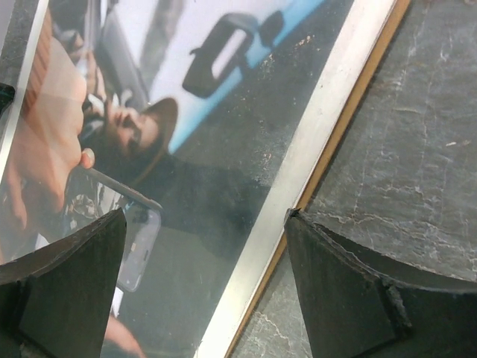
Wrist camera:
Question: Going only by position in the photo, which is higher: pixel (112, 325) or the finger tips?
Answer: the finger tips

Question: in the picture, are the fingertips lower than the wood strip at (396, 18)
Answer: yes

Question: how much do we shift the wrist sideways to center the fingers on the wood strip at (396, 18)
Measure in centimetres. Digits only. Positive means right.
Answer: +8.6

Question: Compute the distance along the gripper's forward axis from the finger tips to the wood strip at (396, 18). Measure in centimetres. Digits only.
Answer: 6.4

